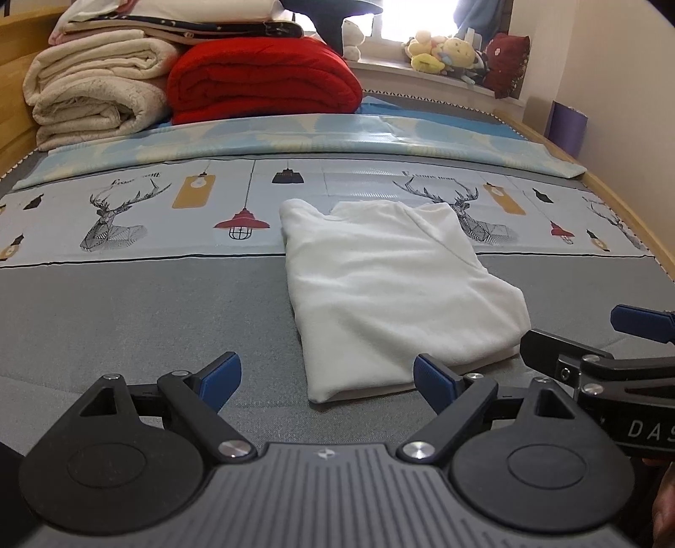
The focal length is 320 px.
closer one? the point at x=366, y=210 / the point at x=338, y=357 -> point at x=338, y=357
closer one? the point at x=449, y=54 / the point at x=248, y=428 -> point at x=248, y=428
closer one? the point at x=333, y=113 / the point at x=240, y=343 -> point at x=240, y=343
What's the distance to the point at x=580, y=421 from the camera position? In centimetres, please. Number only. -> 5.7
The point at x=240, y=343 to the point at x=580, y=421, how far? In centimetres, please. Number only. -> 28.7
